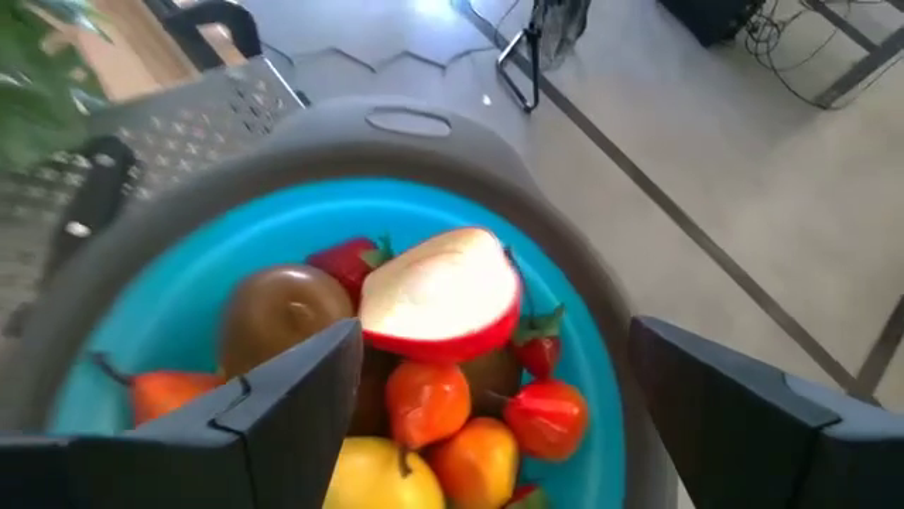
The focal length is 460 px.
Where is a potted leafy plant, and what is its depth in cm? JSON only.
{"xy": [48, 79], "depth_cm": 22.1}
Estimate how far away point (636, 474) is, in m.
0.15
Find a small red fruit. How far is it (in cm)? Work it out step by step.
Location: (544, 412)
Opposite edges: (505, 405), (583, 431)
Span in the image = sqrt((583 - 505)**2 + (431 - 405)**2) = 82 px
Real span ~ 2.8 cm
Distance = focal length * real span / span in the image = 460 * 2.8 / 82 = 15.7 cm
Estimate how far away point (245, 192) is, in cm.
16.6
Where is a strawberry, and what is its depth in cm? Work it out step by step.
Location: (538, 345)
Opposite edges: (534, 376), (540, 317)
Span in the image = sqrt((540 - 534)**2 + (376 - 317)**2) = 59 px
Real span ~ 2.2 cm
Distance = focal length * real span / span in the image = 460 * 2.2 / 59 = 17.2 cm
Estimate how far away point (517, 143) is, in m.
1.63
